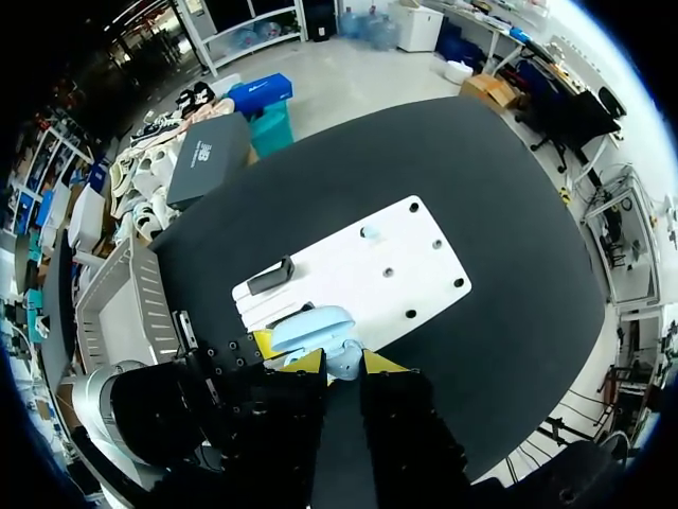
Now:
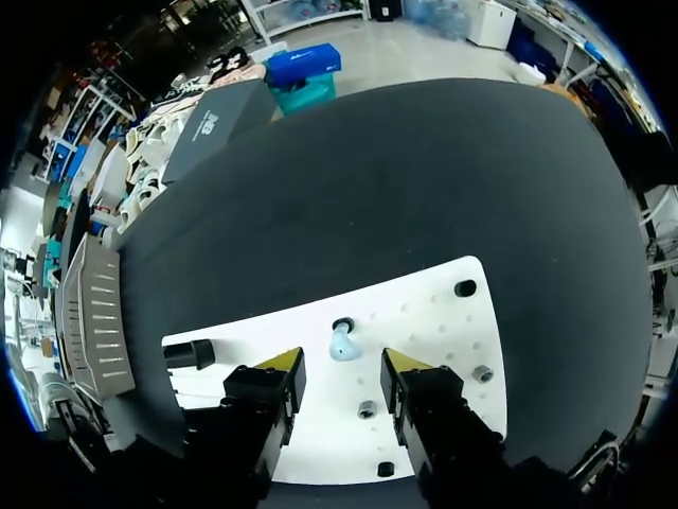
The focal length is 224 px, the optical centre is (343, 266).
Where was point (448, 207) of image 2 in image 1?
[396, 177]
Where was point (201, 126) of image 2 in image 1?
[197, 154]
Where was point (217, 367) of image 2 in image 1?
[293, 282]
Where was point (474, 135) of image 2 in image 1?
[404, 140]
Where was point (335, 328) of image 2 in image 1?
[361, 234]
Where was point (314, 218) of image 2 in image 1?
[333, 192]
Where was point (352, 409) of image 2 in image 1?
[379, 274]
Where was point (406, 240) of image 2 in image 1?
[380, 194]
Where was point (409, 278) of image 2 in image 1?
[384, 210]
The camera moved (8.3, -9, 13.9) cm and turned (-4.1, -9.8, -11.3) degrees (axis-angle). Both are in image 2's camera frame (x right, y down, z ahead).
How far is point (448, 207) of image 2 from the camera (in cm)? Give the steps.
Same point in image 1: (396, 177)
Lens distortion: too large to triangulate
Estimated depth ≈ 14.7 cm
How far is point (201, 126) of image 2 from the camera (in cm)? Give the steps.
Same point in image 1: (197, 154)
Lens distortion: too large to triangulate
Estimated depth ≈ 39.6 cm
